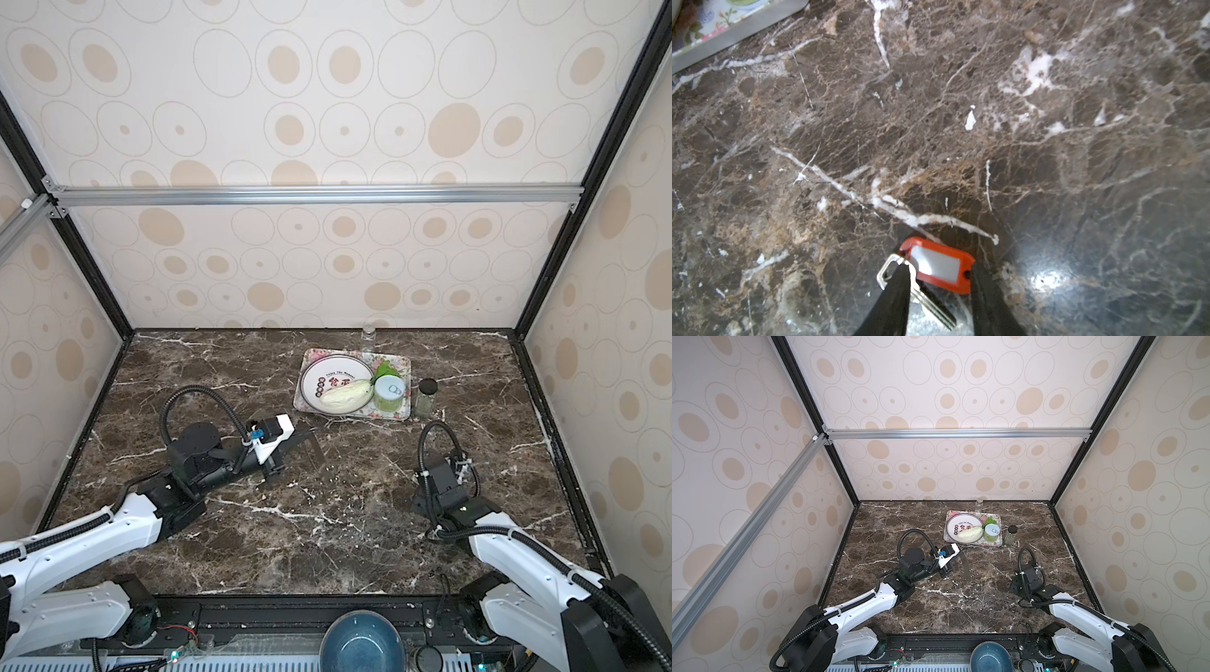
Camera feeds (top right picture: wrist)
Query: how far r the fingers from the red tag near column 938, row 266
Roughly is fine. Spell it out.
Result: Fifteen millimetres.
